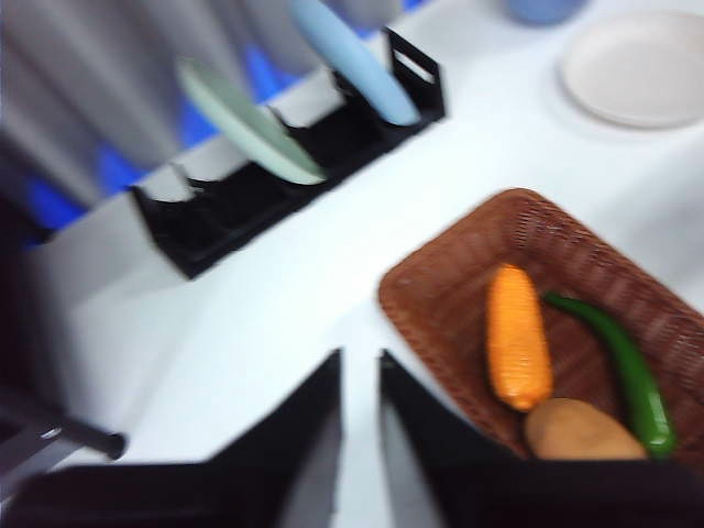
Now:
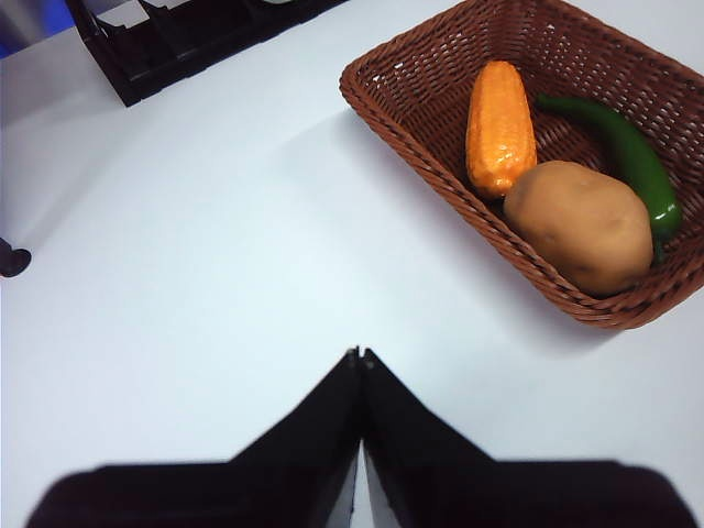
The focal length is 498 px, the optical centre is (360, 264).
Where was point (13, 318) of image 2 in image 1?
hidden
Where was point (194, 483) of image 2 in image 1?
on the gripper
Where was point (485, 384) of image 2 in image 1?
out of view
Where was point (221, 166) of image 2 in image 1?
[274, 350]
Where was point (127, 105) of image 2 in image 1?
[187, 281]
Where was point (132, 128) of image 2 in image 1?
[194, 306]
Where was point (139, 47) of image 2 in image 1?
[193, 225]
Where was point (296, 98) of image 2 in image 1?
[333, 277]
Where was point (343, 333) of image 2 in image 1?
out of view
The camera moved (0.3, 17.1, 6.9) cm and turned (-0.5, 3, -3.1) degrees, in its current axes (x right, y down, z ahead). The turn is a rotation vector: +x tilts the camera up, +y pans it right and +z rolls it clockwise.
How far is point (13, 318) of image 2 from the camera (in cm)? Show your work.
In image 1: hidden, so can't triangulate
Estimated depth ≈ 40.1 cm
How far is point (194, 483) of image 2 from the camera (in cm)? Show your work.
In image 1: it moves with the camera, so can't triangulate
Estimated depth ≈ 5.4 cm
